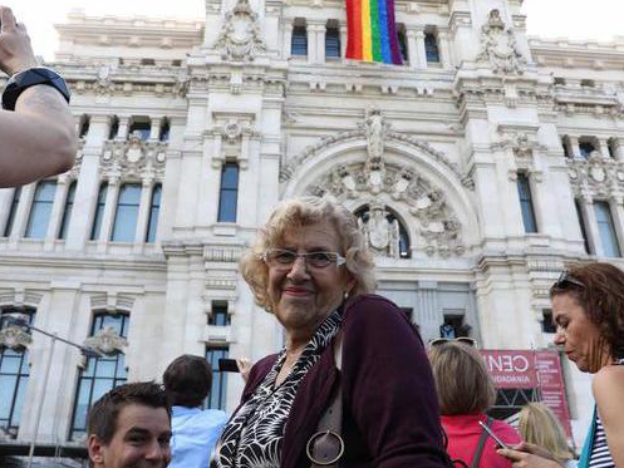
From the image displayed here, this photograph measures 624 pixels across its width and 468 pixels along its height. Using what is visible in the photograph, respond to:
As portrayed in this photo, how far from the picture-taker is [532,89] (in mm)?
24439

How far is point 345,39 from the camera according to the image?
27.2m

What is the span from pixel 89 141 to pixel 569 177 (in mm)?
21082

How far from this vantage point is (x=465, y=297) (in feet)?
70.1

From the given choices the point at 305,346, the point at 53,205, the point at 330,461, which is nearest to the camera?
the point at 330,461

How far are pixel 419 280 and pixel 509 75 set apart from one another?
34.1ft

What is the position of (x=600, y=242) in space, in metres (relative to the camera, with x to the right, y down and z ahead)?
(12.37, 0.37, 23.88)

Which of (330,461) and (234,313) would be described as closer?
(330,461)

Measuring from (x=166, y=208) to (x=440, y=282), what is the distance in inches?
449

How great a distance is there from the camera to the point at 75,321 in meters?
20.4

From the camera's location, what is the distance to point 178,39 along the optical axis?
3530 cm

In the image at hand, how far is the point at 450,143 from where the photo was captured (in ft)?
79.6

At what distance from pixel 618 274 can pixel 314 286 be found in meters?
1.90

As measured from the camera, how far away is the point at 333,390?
2.16m

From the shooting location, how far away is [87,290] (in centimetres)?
2098

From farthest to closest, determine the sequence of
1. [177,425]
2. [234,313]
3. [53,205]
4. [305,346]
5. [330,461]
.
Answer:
[53,205] > [234,313] > [177,425] > [305,346] > [330,461]

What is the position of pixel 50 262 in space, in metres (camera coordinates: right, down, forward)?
(-10.05, 1.11, 21.08)

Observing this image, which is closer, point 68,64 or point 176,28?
point 68,64

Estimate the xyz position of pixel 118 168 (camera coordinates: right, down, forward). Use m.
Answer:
(-8.26, -2.79, 23.38)

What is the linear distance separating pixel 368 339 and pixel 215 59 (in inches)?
920

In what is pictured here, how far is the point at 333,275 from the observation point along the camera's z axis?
2.69 metres

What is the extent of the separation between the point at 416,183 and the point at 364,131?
3.13 meters
